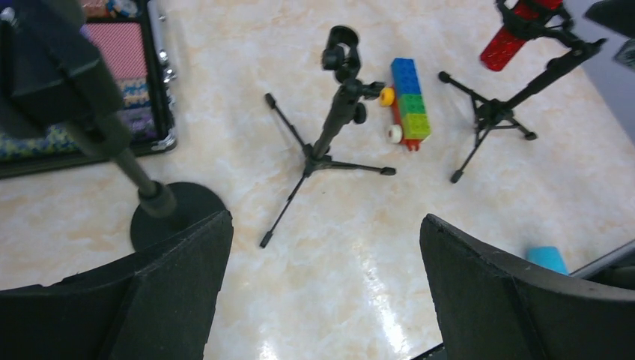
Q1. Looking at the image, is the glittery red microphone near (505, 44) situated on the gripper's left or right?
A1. right

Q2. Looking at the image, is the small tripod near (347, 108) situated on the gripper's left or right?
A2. right

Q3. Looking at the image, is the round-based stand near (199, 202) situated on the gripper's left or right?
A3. left

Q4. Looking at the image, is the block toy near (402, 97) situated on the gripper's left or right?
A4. right

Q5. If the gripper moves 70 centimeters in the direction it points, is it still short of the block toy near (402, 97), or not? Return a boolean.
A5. false

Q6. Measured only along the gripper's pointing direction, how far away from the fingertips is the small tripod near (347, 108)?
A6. roughly 15.1 centimeters

